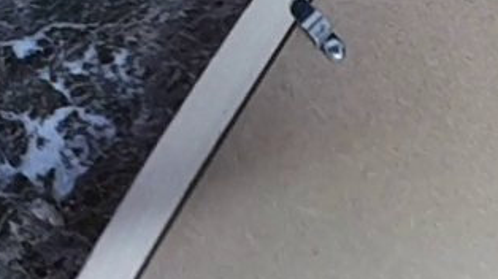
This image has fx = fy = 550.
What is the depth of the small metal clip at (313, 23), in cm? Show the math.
Real span ≈ 2.5 cm
Endpoints: (294, 0), (343, 58)
Span in the image = sqrt((343 - 294)^2 + (58 - 0)^2) = 76 px
Depth = focal length * real span / span in the image = 550 * 2.5 / 76 = 18.1 cm
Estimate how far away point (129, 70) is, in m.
0.17
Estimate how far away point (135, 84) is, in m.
0.17
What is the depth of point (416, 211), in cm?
18.1
